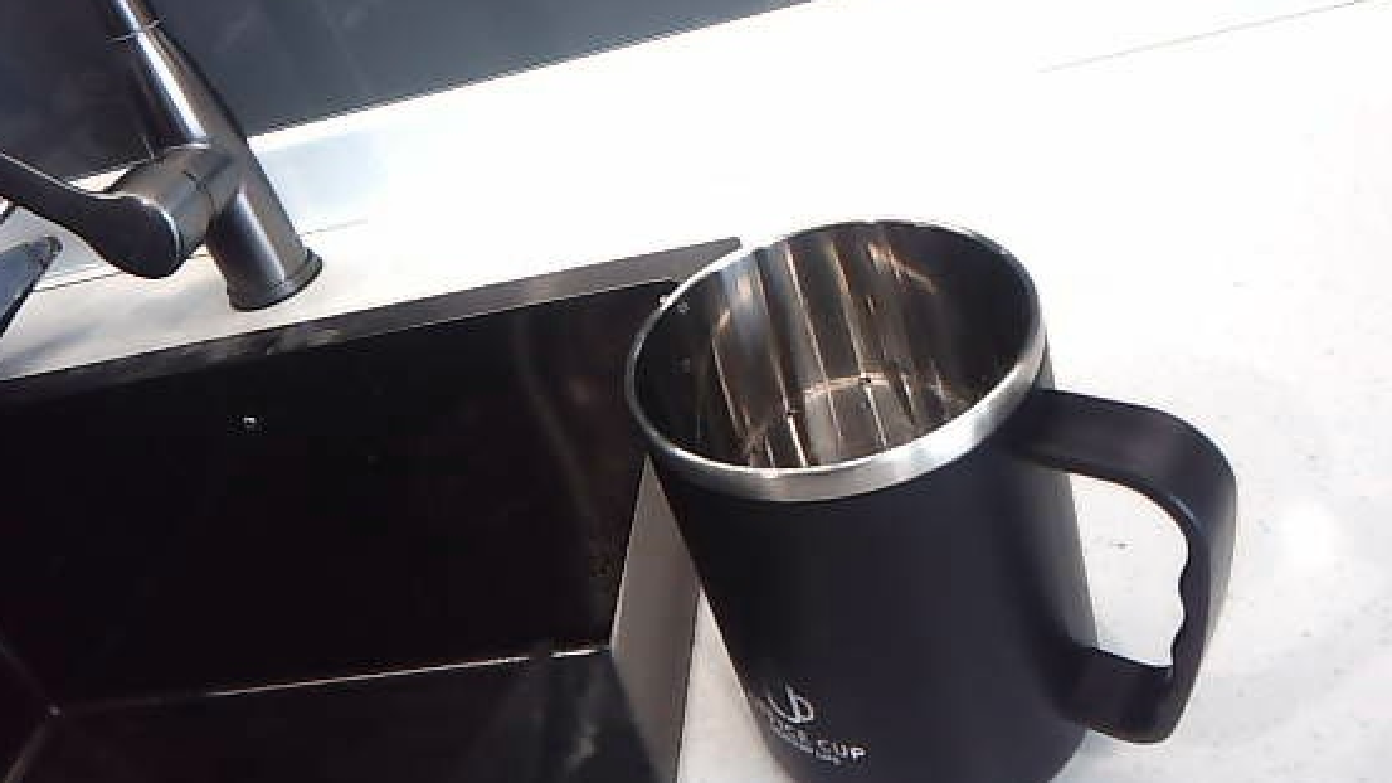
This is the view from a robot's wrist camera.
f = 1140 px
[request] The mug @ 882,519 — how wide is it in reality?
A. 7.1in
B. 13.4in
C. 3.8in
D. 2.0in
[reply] C
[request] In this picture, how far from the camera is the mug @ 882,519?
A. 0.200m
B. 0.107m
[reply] A
